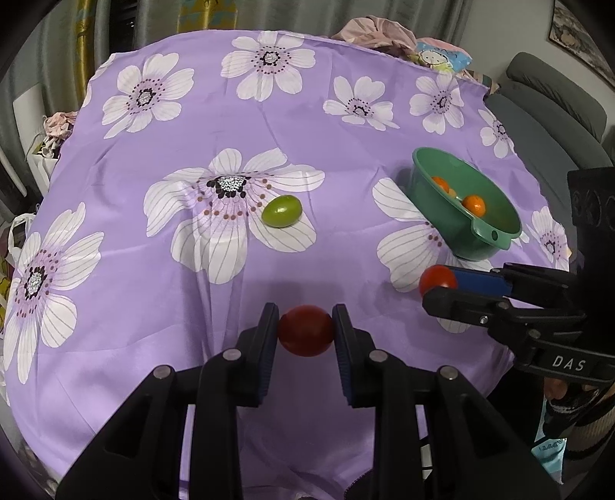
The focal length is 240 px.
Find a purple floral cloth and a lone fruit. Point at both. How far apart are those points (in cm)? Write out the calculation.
Purple floral cloth: at (127, 269), depth ~ 19.0 cm
Lone fruit: at (282, 210), depth ~ 24.8 cm
Difference in the image plane ~ 17.1 cm
Depth difference = 24.8 - 19.0 = 5.8 cm
Total distance = sqrt(difference in the image plane**2 + depth difference**2) = sqrt(17.1**2 + 5.8**2) = 18.1 cm
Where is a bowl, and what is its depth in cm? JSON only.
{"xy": [431, 192], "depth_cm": 24.9}
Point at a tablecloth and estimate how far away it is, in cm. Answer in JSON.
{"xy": [185, 127], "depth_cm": 38.6}
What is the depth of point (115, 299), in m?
0.168
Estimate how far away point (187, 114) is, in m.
0.419
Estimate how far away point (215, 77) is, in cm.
42.1
